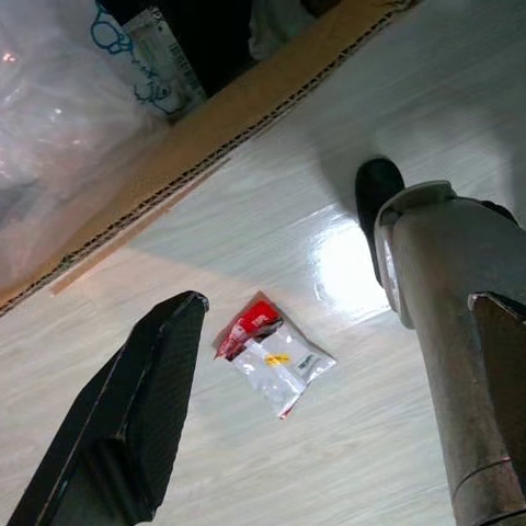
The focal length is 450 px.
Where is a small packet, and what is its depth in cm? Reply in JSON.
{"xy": [263, 345], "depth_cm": 66.2}
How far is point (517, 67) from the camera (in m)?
0.560
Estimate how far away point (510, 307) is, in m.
0.095
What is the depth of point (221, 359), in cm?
68.4
